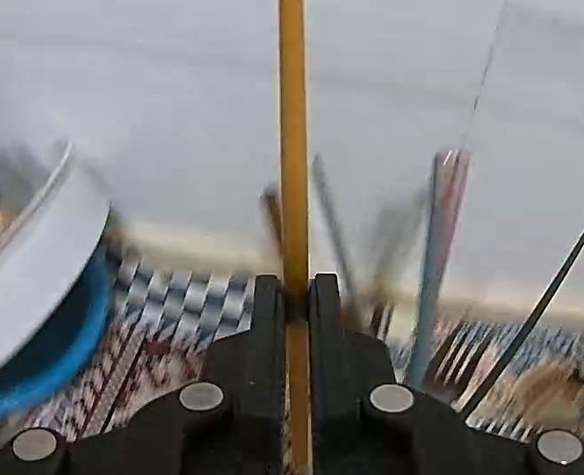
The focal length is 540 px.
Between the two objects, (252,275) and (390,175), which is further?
(252,275)

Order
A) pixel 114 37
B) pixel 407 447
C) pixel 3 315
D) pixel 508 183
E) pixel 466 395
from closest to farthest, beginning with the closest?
pixel 407 447 → pixel 3 315 → pixel 114 37 → pixel 508 183 → pixel 466 395

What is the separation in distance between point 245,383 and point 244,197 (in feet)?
0.987

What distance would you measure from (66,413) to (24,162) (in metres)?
0.180

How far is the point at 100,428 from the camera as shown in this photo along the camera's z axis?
13.45 inches

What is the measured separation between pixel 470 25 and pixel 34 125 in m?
0.311

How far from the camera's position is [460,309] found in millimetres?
407

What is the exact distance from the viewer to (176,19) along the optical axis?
0.291m

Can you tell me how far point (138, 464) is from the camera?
0.067 m

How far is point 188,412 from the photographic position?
7.7 cm

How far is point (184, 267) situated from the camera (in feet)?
1.362

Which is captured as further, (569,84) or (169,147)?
(169,147)

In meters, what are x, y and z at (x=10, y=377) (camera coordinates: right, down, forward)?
(-0.181, 0.097, 0.310)

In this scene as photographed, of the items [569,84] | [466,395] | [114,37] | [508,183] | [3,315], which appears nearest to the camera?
[3,315]

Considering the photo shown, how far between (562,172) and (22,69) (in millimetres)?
377

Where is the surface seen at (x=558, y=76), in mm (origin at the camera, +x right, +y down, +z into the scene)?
(155, -89, 276)

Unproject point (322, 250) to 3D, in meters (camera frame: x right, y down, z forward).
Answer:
(0.023, 0.010, 0.402)

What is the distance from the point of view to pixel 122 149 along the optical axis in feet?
1.208

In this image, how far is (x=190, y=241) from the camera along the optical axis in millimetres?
416

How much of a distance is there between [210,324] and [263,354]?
328mm

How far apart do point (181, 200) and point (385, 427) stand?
33.5cm

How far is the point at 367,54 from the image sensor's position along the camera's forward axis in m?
0.289

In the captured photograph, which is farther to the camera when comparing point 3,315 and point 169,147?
point 169,147
